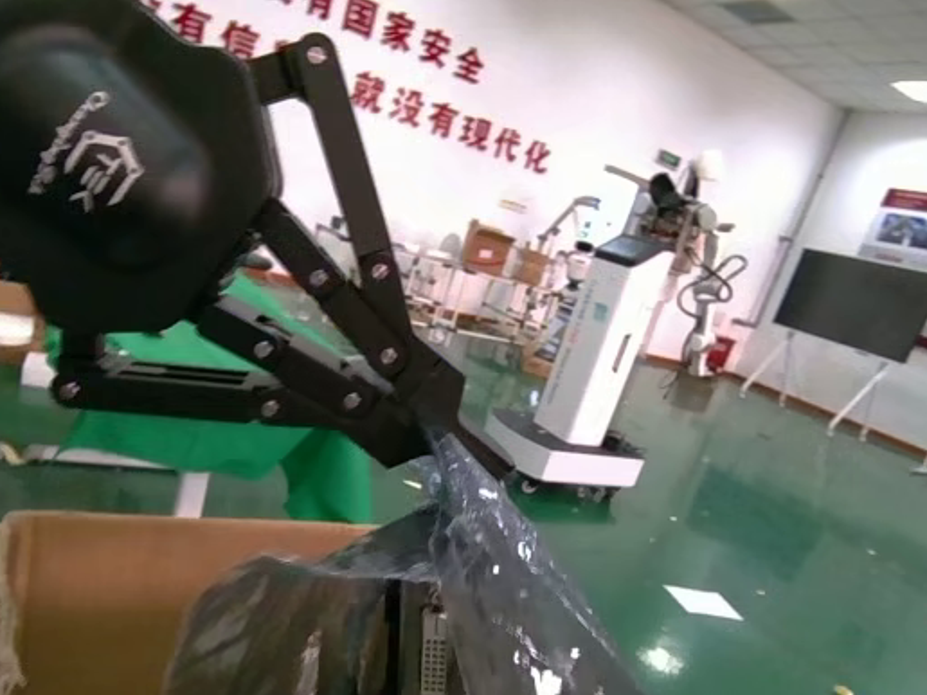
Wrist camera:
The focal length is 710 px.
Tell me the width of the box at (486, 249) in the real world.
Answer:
1.2 ft
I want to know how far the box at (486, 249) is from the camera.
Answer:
18.8 ft
